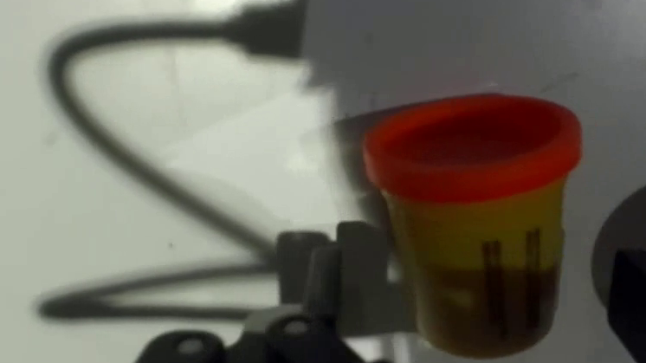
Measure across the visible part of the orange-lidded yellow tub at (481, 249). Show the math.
Physical size: about 6.7 cm
Edges: (472, 96), (472, 358)
Size in pixels = 358 - 96 = 262 px
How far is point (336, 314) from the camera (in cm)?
13.0
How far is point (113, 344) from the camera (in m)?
0.20
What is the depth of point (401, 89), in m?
0.18
